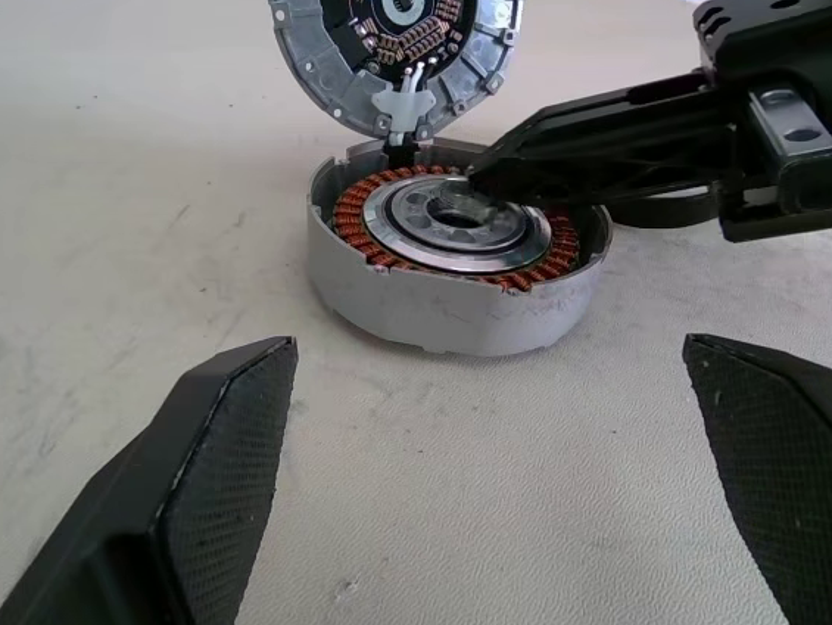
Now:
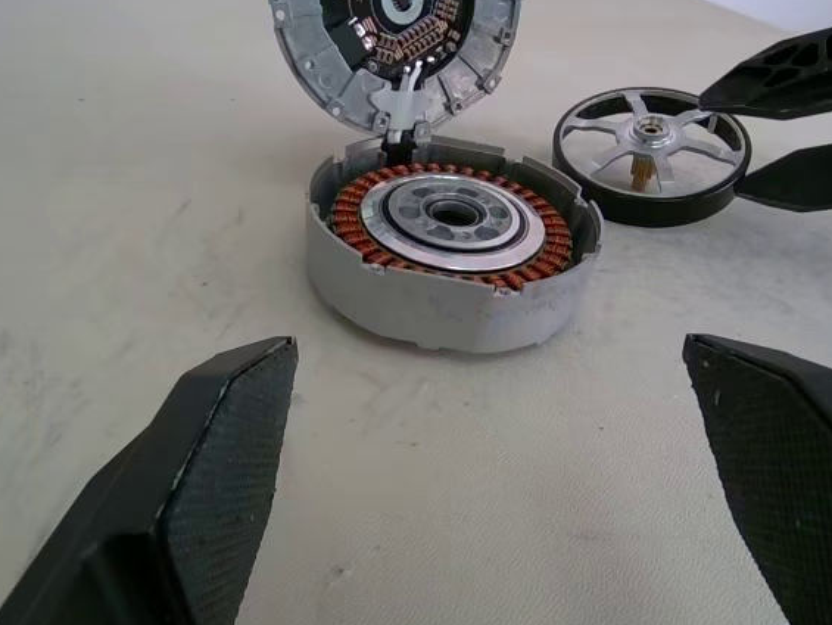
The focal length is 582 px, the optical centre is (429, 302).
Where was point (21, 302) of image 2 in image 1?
[15, 310]
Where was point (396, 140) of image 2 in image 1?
[398, 142]
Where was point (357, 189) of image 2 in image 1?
[359, 191]
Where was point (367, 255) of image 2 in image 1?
[370, 257]
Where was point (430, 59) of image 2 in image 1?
[432, 60]
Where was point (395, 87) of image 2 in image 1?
[396, 89]
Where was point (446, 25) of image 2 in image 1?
[448, 26]
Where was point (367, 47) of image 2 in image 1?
[368, 48]
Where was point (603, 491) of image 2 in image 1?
[618, 497]
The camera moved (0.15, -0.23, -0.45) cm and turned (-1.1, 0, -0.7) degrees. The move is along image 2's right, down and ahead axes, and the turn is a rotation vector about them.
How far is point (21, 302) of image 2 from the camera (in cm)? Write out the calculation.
Match in image 1: (15, 310)
Lens distortion: too large to triangulate
Depth ≈ 16.9 cm
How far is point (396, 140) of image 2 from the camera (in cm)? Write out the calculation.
Match in image 1: (398, 142)
Lens distortion: small
With the camera's turn undone = (398, 142) rotated by (1.1, 0, 0.7) degrees = (400, 130)
Shift in y = 130 − 140 = -10 px
Pixels from centre = 130 − 302 = -172 px
Depth = (focal length × move down − pixels from centre × move ahead) ÷ shift = (582 × (-0.23) − (-172) × (-0.45)) ÷ (-10) = (-133.86 − 77.4) ÷ (-10) = -211.26 ÷ (-10) = 21.1 cm
